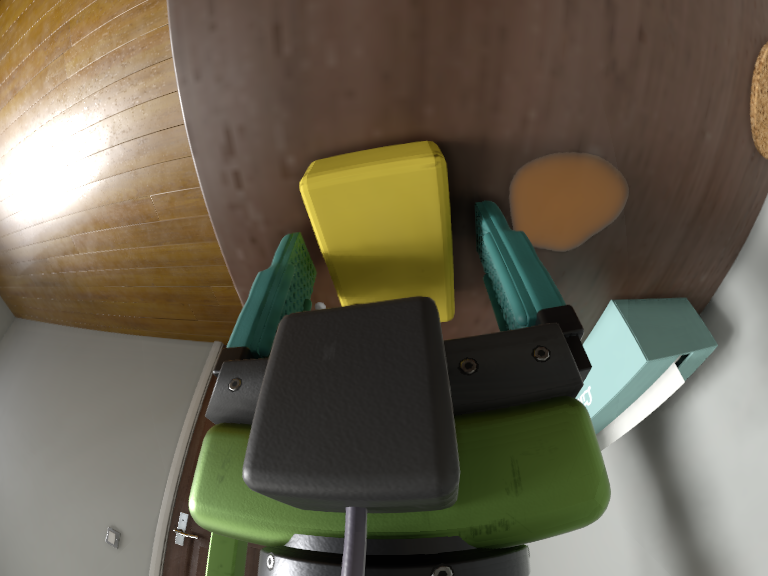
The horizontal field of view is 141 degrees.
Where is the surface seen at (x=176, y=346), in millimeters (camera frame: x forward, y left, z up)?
(1513, 1208, -341)

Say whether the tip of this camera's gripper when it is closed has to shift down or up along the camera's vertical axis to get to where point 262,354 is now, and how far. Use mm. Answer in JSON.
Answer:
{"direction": "down", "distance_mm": 48}

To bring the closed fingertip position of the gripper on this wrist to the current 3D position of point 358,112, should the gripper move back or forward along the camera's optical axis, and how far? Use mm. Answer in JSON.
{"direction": "back", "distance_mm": 36}

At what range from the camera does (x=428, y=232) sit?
13.0cm

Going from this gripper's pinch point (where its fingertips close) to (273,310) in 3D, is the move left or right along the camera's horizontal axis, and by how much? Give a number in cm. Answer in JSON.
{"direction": "left", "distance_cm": 4.5}

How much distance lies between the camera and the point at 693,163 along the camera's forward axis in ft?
0.382

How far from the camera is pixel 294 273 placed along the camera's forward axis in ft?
0.435

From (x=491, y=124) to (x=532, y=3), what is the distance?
63mm

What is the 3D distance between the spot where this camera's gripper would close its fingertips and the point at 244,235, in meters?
0.082

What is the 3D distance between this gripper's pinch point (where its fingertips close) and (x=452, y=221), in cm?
3.4

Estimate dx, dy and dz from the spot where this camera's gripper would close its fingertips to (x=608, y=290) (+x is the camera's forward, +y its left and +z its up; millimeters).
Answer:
(34, -165, -27)

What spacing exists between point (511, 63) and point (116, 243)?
5.412 feet

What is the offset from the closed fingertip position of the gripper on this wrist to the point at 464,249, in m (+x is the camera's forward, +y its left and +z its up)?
(0.013, -0.042, -0.003)

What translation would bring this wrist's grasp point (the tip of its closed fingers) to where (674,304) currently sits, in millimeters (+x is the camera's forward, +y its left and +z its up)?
(34, -255, -40)

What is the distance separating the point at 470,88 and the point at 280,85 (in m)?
0.082

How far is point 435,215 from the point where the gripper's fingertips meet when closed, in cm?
3.7

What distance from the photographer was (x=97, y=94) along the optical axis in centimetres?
62.9

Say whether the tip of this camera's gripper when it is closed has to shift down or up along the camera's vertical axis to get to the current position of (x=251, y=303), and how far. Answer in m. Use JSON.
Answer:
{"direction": "down", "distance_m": 0.031}

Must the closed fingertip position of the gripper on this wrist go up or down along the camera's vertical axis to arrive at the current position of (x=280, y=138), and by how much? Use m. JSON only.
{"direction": "up", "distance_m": 0.044}

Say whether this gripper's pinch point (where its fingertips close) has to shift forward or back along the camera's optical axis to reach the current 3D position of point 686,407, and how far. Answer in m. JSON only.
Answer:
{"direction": "forward", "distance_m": 0.064}
